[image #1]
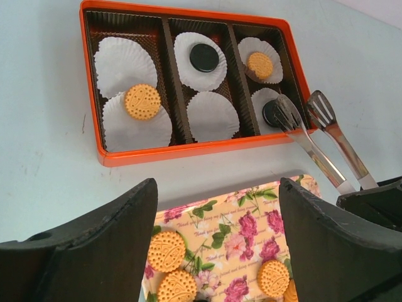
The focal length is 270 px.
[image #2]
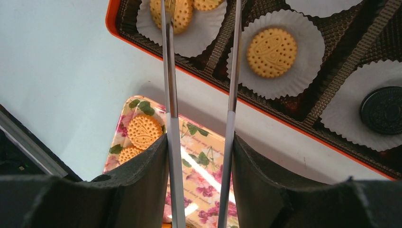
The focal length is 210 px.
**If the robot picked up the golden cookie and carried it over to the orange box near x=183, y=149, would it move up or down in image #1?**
Up.

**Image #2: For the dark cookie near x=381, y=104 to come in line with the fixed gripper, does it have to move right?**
No.

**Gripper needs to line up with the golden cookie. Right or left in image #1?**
Left.

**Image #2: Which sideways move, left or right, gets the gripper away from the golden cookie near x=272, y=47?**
Left.

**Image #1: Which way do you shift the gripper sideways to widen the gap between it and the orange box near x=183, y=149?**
Right.

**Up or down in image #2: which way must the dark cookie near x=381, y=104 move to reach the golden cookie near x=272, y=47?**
Up.

